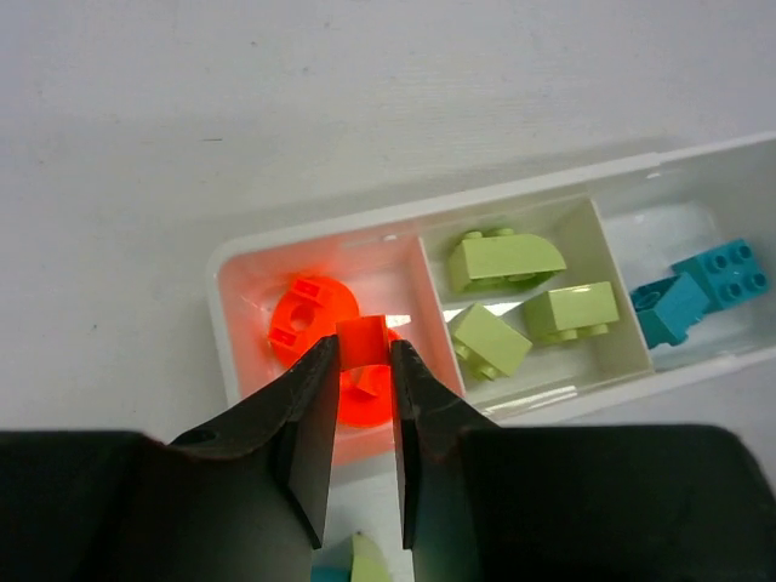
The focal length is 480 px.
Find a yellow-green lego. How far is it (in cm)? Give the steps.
Pixel: (566, 314)
Edge pixels: (525, 322), (617, 304)
Apparent size = sqrt((617 - 525)**2 + (322 - 304)**2) = 94 px
Real size ~ 4.4 cm
Depth = focal length * real size / apparent size = 480 * 4.4 / 94 = 22.5 cm
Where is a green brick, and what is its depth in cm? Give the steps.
Pixel: (486, 344)
Edge pixels: (468, 367), (502, 321)
Apparent size = sqrt((502 - 468)**2 + (367 - 321)**2) = 57 px
Real size ~ 2.6 cm
Depth = focal length * real size / apparent size = 480 * 2.6 / 57 = 21.9 cm
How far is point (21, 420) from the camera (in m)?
0.218
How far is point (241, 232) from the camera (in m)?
0.247
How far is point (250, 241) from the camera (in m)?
0.183
